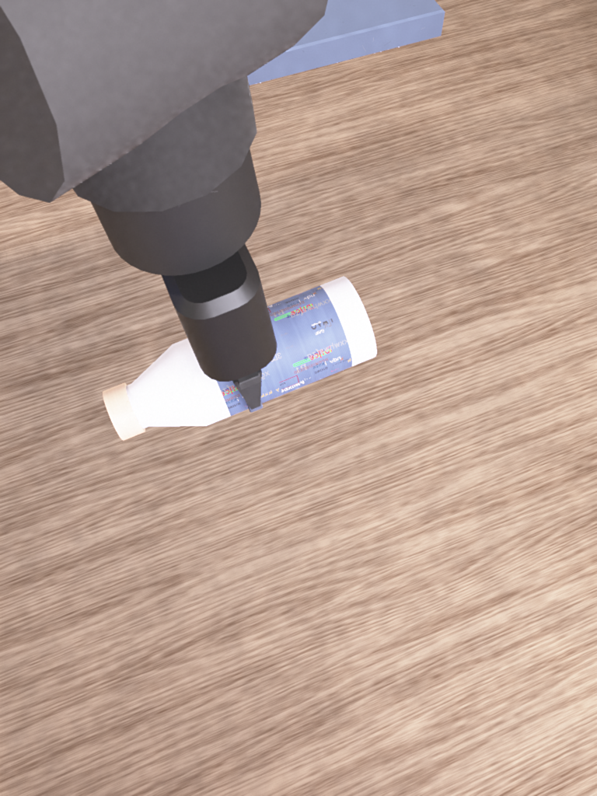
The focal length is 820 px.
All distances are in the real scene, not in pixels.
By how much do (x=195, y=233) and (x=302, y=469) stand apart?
105.6cm

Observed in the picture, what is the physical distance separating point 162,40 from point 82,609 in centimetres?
112.2

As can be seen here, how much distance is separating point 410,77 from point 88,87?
185.7 cm

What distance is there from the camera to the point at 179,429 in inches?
55.02

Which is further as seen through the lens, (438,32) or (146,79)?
(438,32)

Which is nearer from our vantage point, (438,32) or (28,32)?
(28,32)

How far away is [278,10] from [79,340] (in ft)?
4.28

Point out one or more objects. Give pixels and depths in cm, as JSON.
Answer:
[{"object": "bottle", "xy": [302, 357], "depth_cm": 44.8}]

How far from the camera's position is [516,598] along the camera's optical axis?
48.89 inches

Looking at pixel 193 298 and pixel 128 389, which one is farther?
pixel 128 389

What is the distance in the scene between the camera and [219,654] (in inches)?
46.97

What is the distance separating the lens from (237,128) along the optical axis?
292 mm

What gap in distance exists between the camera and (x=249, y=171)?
12.82 inches

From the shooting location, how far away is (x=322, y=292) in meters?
0.46

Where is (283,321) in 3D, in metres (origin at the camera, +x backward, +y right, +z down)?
(-0.449, -0.008, -0.042)

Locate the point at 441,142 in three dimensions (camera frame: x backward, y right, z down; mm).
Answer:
(-1796, 316, -562)

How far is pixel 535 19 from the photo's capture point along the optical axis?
2.05 m

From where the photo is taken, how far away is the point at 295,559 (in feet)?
4.18
